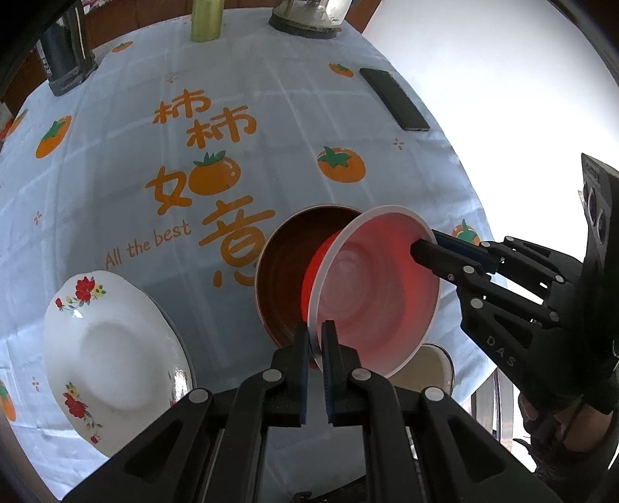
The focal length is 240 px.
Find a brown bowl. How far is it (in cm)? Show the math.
Position in the image: (286, 271)
Endpoints: (262, 323), (324, 205)
Size in pixels = √((324 − 262)² + (323 − 205)²) = 133 px
Actual size ≈ 10.1 cm
Depth = focal length × actual size / size in pixels = 240 × 10.1 / 133 = 18.2 cm
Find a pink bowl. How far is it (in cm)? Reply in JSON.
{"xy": [379, 294], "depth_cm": 18.4}
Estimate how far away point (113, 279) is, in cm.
14.1
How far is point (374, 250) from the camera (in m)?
0.17
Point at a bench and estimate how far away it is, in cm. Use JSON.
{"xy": [271, 136], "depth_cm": 24.9}
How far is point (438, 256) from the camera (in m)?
0.14
